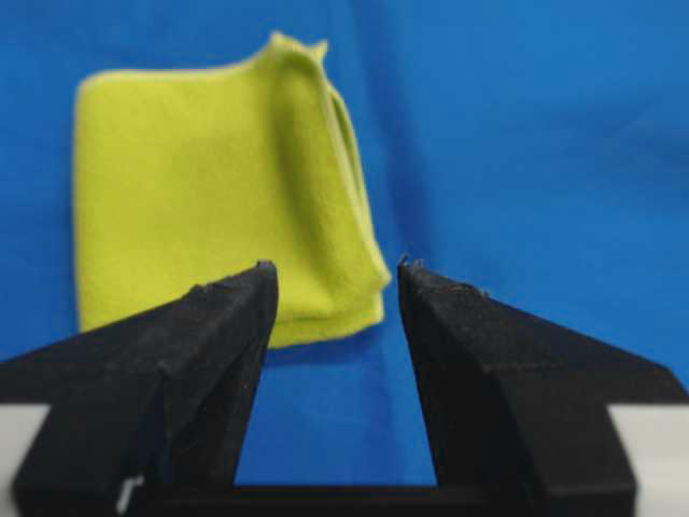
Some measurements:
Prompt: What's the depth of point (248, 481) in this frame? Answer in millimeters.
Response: 288 mm

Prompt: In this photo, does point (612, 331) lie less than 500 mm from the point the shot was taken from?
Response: yep

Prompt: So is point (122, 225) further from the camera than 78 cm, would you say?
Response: nope

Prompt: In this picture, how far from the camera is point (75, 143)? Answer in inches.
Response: 13.1 in

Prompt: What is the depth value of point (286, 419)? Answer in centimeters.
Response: 29.5 cm

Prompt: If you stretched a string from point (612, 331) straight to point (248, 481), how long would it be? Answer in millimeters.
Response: 168 mm

